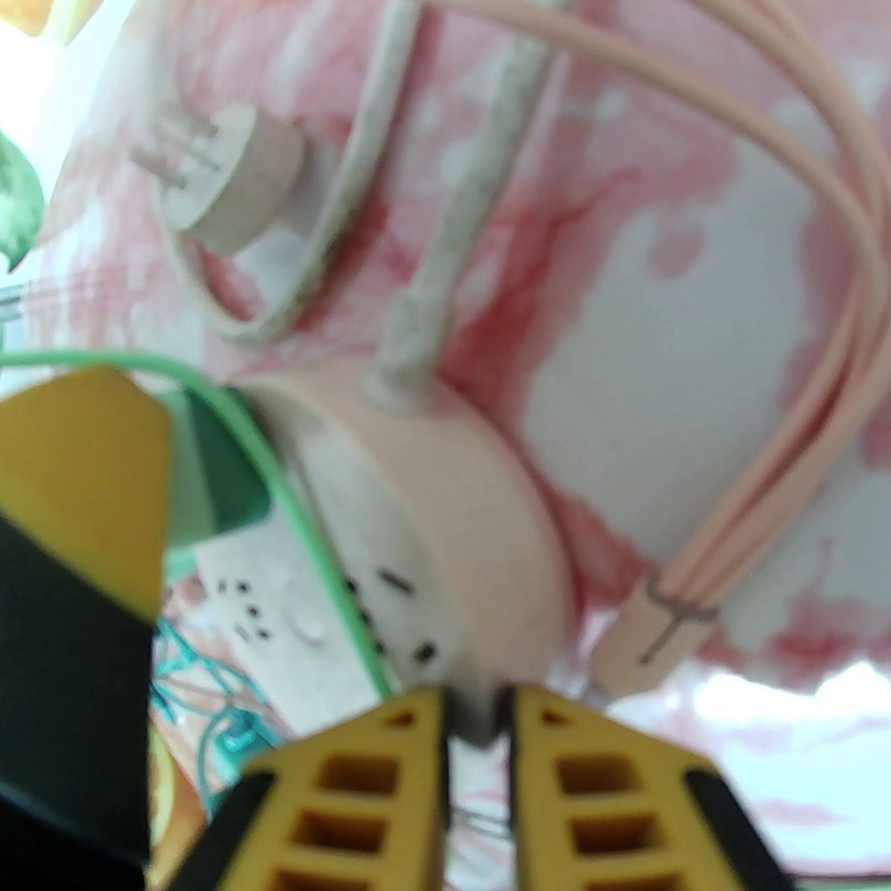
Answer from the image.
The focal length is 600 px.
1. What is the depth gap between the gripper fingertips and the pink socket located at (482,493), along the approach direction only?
0.9 inches
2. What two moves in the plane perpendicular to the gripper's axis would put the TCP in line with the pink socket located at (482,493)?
0.1 inches to the left and 1.2 inches up
